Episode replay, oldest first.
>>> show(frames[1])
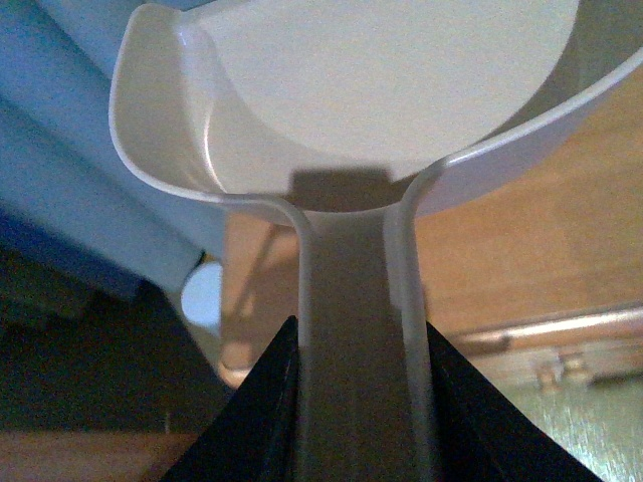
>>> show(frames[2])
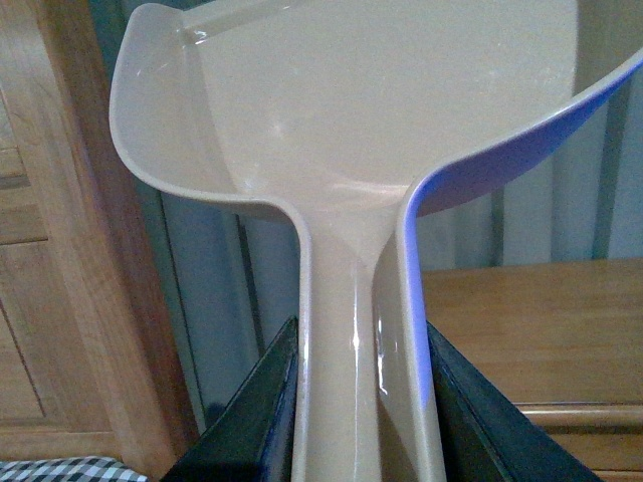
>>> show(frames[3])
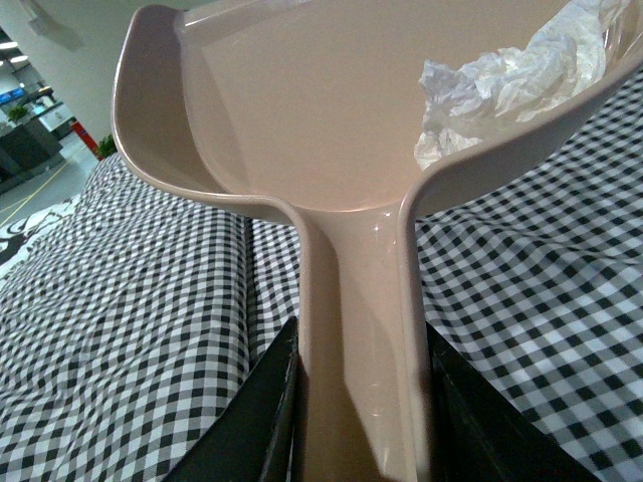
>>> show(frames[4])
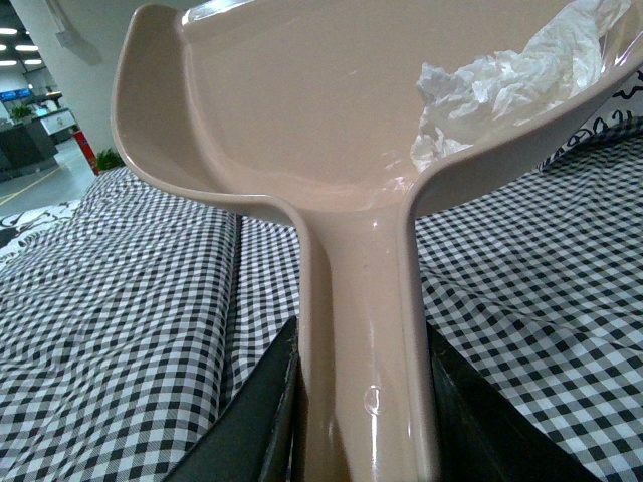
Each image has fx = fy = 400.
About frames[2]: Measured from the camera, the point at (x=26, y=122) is 13.0 in away.
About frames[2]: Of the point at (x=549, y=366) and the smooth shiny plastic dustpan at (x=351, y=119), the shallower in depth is the smooth shiny plastic dustpan at (x=351, y=119).
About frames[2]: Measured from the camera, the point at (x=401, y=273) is 3.4 in away.
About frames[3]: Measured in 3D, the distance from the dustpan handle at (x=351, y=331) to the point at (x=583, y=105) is 3.1 in.
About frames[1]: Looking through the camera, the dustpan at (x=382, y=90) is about 7.2 in away.
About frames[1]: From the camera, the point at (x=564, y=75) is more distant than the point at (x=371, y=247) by 2.2 in.
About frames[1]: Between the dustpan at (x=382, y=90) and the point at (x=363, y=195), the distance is 2.0 in.
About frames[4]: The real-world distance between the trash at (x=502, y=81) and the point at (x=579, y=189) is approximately 26.2 in.
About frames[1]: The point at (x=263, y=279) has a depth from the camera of 10.8 in.
